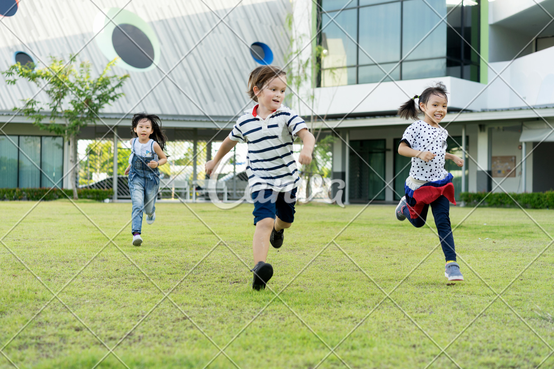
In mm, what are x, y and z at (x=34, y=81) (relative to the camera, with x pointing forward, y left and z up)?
(12633, 6523, 2779)

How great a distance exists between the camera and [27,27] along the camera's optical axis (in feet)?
53.2

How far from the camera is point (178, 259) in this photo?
3711 millimetres

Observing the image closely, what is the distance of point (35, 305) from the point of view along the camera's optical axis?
225 centimetres

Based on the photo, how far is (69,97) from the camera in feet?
51.8

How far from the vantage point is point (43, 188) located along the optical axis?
1532 cm

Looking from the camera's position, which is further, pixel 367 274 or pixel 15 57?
pixel 15 57

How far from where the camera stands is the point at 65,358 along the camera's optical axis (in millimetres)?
1584

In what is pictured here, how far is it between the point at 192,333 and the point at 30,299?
3.36 ft

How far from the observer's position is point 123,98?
17.0m

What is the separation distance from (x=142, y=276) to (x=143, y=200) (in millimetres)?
1843

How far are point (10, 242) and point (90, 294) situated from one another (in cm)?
239

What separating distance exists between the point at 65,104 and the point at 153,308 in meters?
15.5

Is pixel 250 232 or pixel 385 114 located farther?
pixel 385 114

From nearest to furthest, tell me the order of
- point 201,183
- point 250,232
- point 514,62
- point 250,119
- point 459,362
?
1. point 459,362
2. point 250,119
3. point 250,232
4. point 514,62
5. point 201,183

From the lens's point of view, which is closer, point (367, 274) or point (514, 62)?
point (367, 274)

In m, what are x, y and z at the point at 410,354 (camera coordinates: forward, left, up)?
(1.69, -0.48, -0.61)

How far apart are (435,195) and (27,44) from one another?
16904 millimetres

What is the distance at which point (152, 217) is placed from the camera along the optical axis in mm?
5031

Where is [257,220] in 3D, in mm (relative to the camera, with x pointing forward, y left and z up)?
(2848, 117, -221)

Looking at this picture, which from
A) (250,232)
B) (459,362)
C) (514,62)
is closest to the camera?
(459,362)

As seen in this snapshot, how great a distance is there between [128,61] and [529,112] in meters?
13.4

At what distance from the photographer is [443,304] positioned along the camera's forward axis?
240 centimetres
